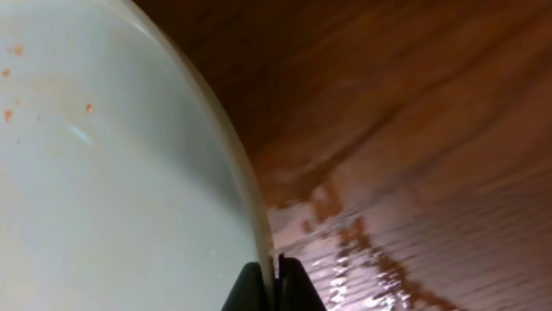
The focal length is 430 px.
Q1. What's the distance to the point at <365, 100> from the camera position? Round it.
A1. 17 centimetres

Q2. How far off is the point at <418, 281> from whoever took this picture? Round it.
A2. 19 centimetres

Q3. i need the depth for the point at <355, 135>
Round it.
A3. 18 centimetres

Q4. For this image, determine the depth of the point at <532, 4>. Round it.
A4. 15 centimetres

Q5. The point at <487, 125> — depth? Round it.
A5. 17 centimetres

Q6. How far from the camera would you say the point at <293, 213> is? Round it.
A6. 19 centimetres

